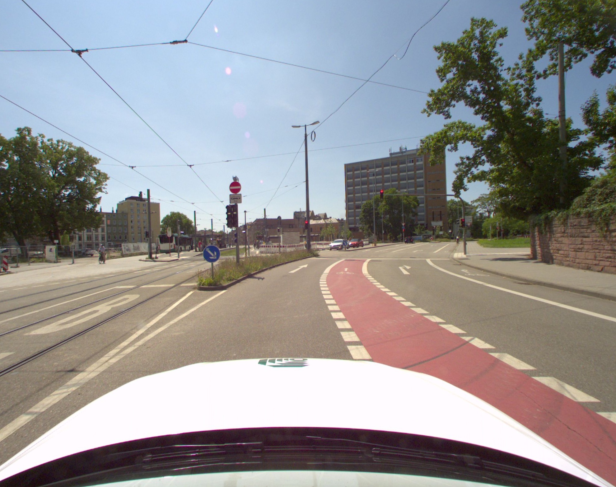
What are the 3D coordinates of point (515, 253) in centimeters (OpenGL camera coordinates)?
(1605, -81, -2548)

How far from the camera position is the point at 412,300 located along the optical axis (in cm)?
806

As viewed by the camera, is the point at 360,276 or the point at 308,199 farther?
the point at 308,199

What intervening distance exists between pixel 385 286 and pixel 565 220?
10228 millimetres

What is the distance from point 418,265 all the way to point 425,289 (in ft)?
28.6

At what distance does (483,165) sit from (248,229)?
879 inches

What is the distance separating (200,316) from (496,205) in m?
26.3

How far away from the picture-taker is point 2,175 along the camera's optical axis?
129ft

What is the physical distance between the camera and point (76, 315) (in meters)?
6.23

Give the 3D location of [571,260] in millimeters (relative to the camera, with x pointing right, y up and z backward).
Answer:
(11413, -739, -14477)

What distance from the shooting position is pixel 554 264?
15.8m

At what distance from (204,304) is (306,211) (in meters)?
21.2

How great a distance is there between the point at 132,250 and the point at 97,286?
39889mm

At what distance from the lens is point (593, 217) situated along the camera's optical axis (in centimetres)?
1255

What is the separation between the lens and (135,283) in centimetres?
1140

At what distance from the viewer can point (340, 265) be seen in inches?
741

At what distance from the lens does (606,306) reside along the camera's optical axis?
25.0 feet

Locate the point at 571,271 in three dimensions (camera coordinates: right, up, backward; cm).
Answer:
(1043, -110, -1323)

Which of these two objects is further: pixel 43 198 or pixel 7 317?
pixel 43 198

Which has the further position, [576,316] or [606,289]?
[606,289]

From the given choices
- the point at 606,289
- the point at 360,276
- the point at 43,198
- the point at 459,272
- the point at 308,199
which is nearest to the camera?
the point at 606,289

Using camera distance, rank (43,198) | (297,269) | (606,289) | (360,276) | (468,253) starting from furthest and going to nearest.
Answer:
(43,198) → (468,253) → (297,269) → (360,276) → (606,289)

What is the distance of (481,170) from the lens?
24.9m
